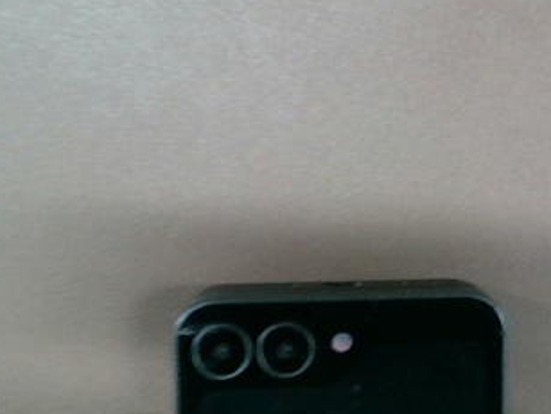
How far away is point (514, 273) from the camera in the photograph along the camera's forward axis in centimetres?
16.0

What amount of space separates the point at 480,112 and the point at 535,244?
35mm

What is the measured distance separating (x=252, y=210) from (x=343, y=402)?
48 mm

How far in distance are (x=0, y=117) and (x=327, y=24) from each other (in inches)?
2.97

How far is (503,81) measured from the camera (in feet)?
0.512

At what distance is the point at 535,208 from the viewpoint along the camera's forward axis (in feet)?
0.520

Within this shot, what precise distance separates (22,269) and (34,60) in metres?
0.047

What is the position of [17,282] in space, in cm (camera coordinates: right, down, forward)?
(-5.7, 1.7, 16.8)

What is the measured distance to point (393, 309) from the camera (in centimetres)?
14.0

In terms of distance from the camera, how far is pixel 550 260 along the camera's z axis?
0.160 meters

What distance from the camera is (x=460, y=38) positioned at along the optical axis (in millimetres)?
156

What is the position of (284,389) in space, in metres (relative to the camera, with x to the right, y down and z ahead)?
(0.002, 0.037, 0.143)

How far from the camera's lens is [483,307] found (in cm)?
14.0

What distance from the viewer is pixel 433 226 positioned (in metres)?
0.160

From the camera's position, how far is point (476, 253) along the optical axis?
160 millimetres

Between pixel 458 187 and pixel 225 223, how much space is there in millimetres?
55

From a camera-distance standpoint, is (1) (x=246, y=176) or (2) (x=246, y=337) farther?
(1) (x=246, y=176)

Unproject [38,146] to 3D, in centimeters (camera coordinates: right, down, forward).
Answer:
(-5.2, -1.4, 16.4)

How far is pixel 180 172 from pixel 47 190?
0.030 meters
